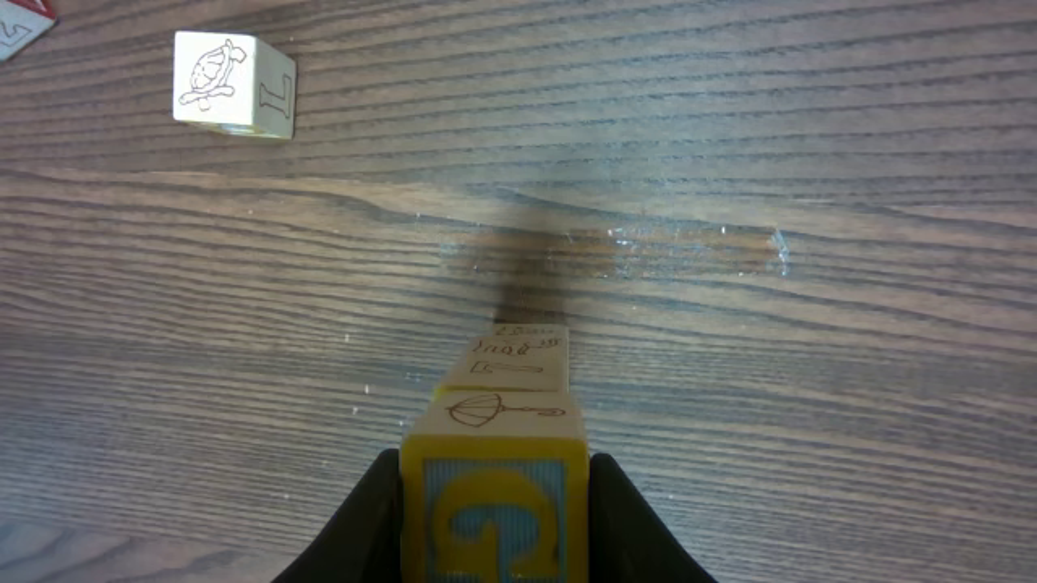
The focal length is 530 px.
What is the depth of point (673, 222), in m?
0.197
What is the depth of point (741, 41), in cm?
18.8
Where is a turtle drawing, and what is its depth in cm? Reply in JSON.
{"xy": [232, 85], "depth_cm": 18.0}
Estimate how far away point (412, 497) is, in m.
0.084
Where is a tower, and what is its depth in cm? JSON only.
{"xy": [493, 485], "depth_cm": 8.3}
